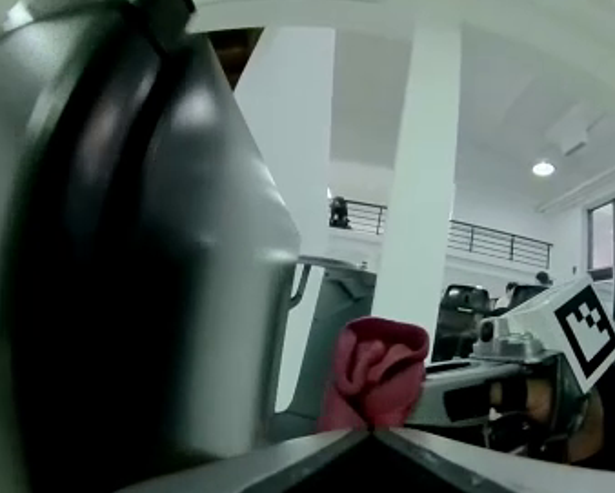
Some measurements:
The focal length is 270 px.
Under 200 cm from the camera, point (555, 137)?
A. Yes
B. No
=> B
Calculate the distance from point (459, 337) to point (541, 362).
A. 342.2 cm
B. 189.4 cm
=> B
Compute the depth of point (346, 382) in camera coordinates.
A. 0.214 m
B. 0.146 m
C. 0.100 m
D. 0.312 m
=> B
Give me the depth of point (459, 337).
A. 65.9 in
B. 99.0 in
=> A
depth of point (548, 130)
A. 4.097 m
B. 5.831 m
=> A
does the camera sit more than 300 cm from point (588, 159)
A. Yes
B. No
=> A
